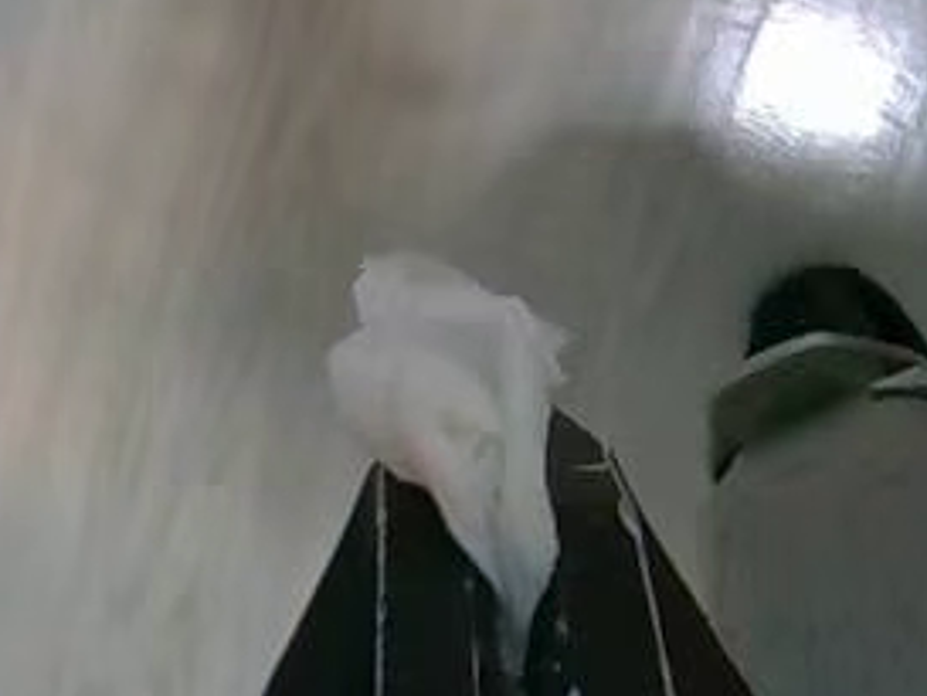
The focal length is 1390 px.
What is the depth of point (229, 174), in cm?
62.1
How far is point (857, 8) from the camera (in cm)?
56.2
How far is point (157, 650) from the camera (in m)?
0.670
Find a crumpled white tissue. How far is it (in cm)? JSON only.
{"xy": [449, 392], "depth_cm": 8.9}
